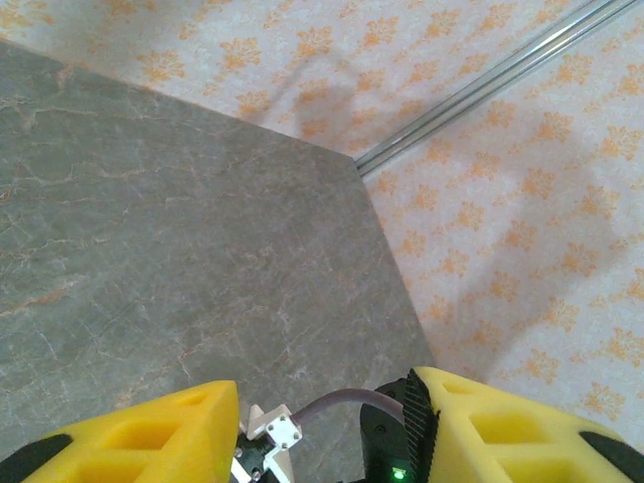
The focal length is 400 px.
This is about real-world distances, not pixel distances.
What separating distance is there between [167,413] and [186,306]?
1.092ft

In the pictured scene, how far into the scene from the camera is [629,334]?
59.1cm

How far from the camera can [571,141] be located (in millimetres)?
641

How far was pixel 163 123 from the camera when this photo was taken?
469mm

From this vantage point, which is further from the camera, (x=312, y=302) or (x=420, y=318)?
(x=420, y=318)

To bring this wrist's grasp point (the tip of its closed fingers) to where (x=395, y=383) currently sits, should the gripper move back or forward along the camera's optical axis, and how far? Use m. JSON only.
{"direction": "forward", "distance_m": 0.164}

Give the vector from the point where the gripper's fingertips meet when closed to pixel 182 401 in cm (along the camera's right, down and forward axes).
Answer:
(-2.7, -0.4, -1.7)

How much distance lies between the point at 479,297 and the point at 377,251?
0.669ft

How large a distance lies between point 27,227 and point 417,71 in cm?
57.1

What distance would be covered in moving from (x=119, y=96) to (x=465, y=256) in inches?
24.19

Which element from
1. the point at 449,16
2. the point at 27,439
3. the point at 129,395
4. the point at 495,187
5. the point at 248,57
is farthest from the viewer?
the point at 495,187

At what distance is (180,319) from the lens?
1.237ft

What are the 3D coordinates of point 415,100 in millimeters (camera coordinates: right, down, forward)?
(176, -256, 709)

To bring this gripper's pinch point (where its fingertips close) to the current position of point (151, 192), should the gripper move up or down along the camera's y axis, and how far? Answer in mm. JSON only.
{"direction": "up", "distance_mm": 87}

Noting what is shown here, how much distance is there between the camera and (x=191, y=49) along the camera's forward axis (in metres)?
0.452

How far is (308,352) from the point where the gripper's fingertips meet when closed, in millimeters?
408

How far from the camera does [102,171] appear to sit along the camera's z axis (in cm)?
38.2

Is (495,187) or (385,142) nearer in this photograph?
(495,187)

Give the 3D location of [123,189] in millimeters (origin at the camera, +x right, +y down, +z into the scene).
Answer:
(-192, -52, 391)

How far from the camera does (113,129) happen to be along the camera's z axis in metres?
0.412

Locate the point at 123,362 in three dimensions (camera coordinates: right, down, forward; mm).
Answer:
(-159, 99, 322)

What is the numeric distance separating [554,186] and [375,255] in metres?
0.320

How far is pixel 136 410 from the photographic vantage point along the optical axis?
0.073 metres

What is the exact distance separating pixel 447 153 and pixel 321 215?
11.92 inches

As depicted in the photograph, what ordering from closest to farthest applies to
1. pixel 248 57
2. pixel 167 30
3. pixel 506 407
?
pixel 506 407, pixel 167 30, pixel 248 57

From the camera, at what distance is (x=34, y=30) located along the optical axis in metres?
0.371

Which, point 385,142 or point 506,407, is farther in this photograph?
point 385,142
